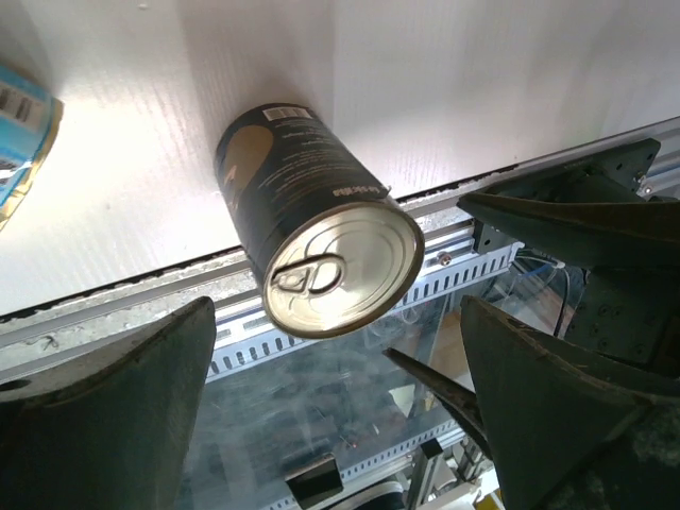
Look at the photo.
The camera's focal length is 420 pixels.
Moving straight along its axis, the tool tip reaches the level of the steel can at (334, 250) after 27 millimetres.
